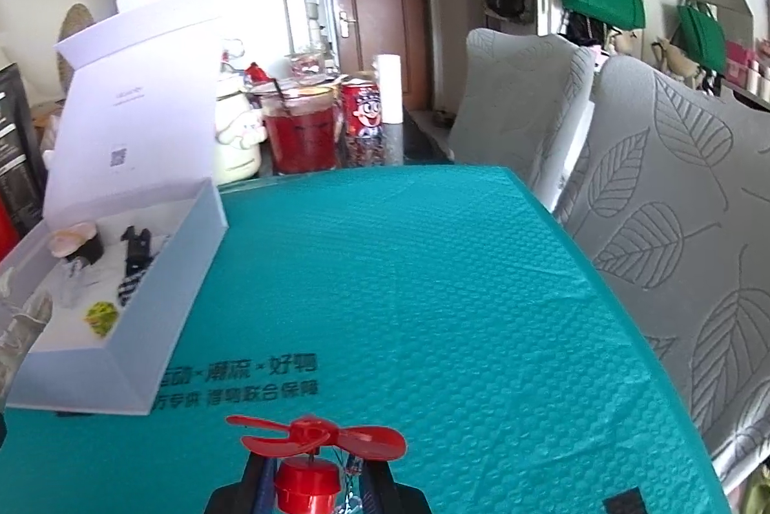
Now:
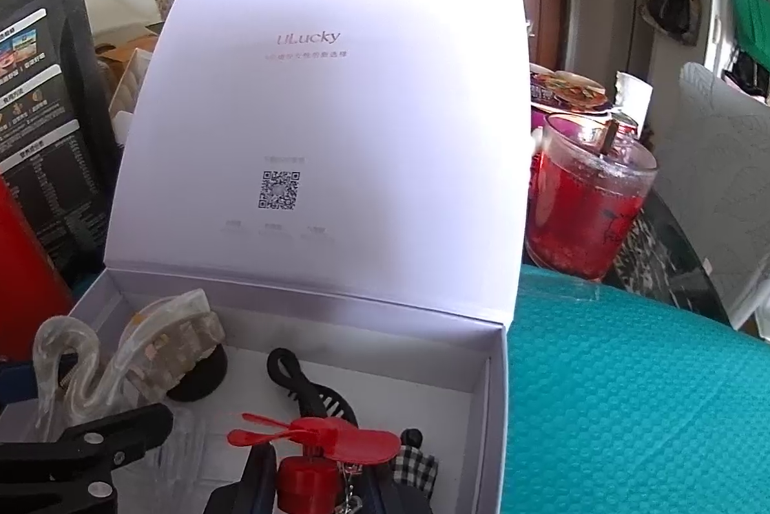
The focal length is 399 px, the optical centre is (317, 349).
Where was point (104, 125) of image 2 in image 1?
[38, 159]
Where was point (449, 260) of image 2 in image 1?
[183, 161]
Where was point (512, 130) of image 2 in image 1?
[208, 103]
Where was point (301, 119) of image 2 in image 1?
[126, 128]
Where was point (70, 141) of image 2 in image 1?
[20, 167]
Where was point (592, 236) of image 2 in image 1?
[307, 148]
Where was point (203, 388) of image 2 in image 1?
[94, 257]
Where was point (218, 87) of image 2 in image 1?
[92, 124]
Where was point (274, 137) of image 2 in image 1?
[115, 138]
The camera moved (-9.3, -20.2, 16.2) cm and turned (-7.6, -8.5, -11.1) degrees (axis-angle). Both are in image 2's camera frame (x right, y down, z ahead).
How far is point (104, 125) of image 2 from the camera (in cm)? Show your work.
Same point in image 1: (38, 159)
Lens distortion: too large to triangulate
Depth by eye ≈ 23.7 cm
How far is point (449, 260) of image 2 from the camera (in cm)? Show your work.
Same point in image 1: (183, 161)
Lens distortion: too large to triangulate
Depth by eye ≈ 15.7 cm
